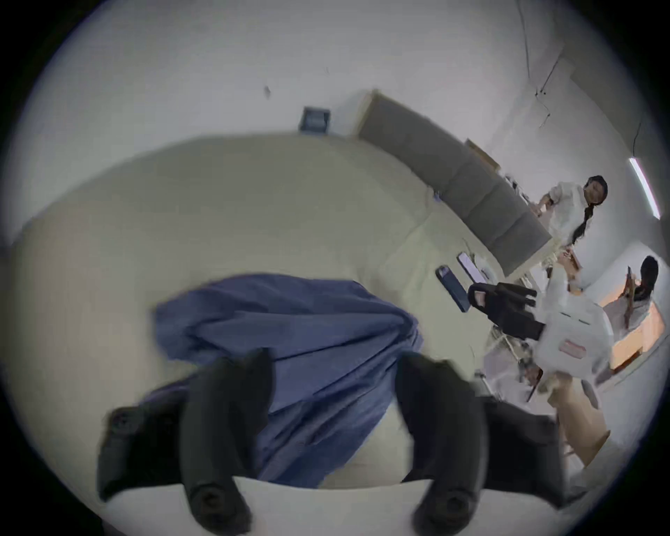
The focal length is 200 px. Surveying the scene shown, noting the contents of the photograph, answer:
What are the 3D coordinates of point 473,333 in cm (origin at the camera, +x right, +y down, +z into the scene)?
(39.0, 18.2, 45.2)

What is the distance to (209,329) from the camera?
23.5cm

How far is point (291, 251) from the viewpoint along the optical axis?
0.39m

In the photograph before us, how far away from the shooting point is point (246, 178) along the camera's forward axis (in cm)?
47.8

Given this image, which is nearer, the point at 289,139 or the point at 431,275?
the point at 431,275

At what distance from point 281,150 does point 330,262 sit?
0.53 m

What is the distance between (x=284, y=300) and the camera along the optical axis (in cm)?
30.7

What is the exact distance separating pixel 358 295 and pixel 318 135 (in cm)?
91.4

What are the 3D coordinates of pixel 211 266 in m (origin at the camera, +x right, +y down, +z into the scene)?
(-0.218, -0.004, 0.305)

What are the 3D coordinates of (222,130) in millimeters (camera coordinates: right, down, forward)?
(-485, -595, 625)

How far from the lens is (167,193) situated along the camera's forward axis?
1.173 feet

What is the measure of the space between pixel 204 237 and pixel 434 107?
2003mm

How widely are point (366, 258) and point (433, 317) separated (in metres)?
0.22

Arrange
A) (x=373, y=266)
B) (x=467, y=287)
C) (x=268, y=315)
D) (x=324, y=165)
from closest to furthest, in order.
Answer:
(x=268, y=315) → (x=373, y=266) → (x=467, y=287) → (x=324, y=165)

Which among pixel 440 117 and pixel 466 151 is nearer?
pixel 466 151

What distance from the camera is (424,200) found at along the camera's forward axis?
2.395 ft

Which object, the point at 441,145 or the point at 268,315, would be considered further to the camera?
the point at 441,145

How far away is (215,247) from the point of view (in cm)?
32.8

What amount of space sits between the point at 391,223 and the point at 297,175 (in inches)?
12.69

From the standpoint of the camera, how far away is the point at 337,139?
2.974 feet

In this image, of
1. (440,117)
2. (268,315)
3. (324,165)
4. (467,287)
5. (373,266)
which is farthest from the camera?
(440,117)

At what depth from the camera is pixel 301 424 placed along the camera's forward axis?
21.2 centimetres

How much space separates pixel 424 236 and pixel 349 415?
1.803 ft
